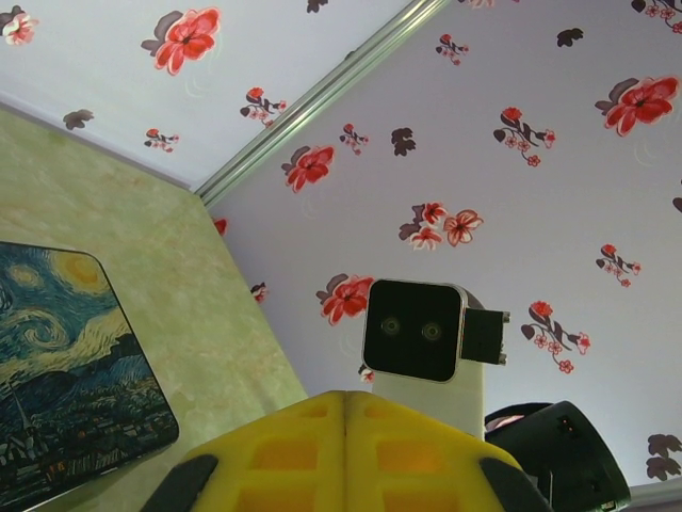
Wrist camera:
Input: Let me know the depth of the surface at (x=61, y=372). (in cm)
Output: About 26.7 cm.
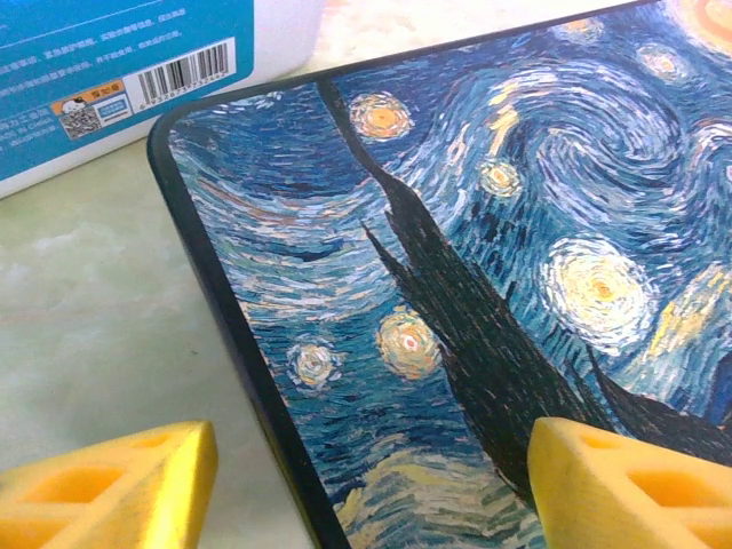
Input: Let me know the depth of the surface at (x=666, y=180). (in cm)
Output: About 13.4 cm.
